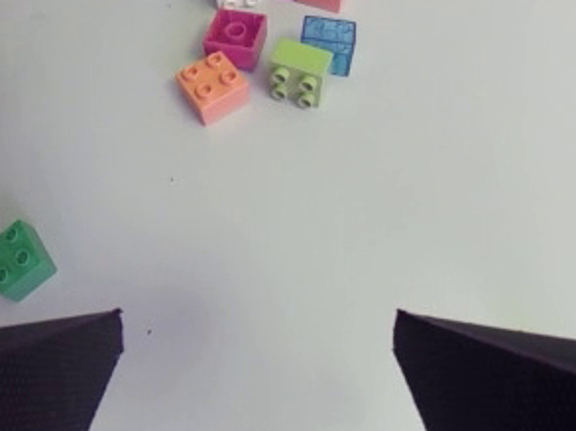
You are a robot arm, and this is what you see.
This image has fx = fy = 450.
Were the wrist camera rolled upside down about its lens axis, would the orange square brick at [213, 83] show up to the left or right of the small green brick at [16, 258]?
A: left
B: right
A
With pixel x growing to the right, is the x of the orange square brick at [213, 83] minus the x of the small green brick at [16, 258] negative or positive?
A: positive
B: negative
A
Scanning upward from the bottom edge of the image, which of the small green brick at [16, 258] or the orange square brick at [213, 83] do you hit first?
A: the small green brick
B: the orange square brick
A
